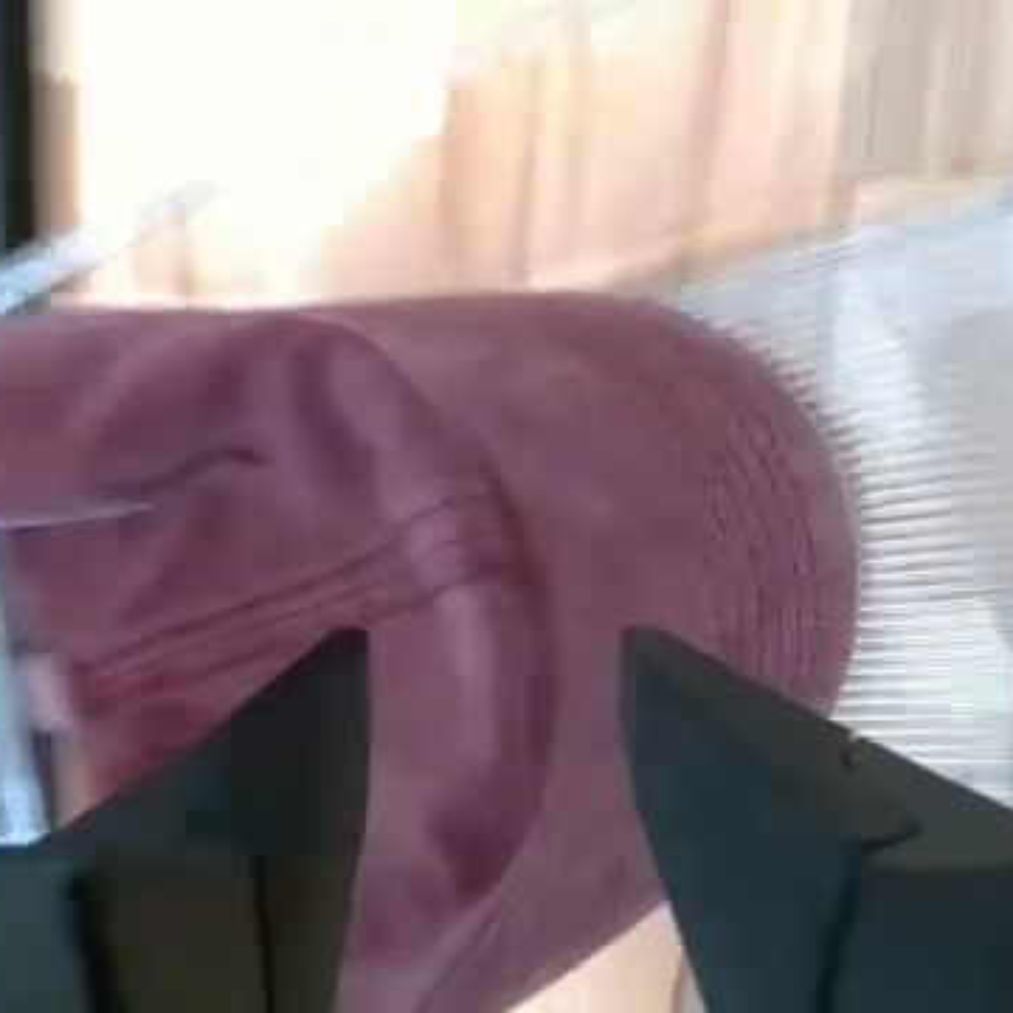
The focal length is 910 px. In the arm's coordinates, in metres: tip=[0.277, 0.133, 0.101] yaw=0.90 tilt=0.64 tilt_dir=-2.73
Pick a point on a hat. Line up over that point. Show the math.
Hat: at (440, 536)
Spot straight below the gripper: (502, 674)
Gap right in the picture: about -0.007 m
Gap up in the picture: about 0.016 m
Picture right, in the arm's axes = (cos(yaw), sin(yaw)) = (cos(0.90), sin(0.90)) = (0.622, 0.783)
Picture up, in the arm's axes = (-sin(yaw), cos(yaw)) = (-0.783, 0.622)
Move = gap right * picture right + gap up * picture up = -0.007 * (0.622, 0.783) + 0.016 * (-0.783, 0.622) = (-0.017, 0.004) m
New position = tip + move = (0.277, 0.133) + (-0.017, 0.004) = (0.260, 0.137) m
Length of the move = sqrt((-0.017)^2 + 0.004^2) = 0.017 m
Lined up already (within 0.02 m)? 0.017 < 0.02, so yes
